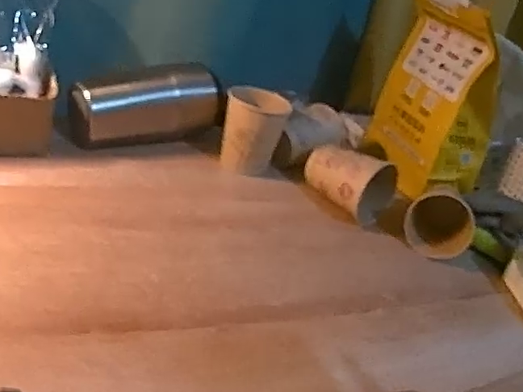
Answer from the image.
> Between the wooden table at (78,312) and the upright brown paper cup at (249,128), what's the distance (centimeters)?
28.2cm.
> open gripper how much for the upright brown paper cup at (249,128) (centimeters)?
6.1cm.
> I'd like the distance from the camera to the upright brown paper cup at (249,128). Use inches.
19.6in.
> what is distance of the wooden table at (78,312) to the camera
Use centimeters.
31.7cm.
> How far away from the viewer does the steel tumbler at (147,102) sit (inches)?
19.4in.
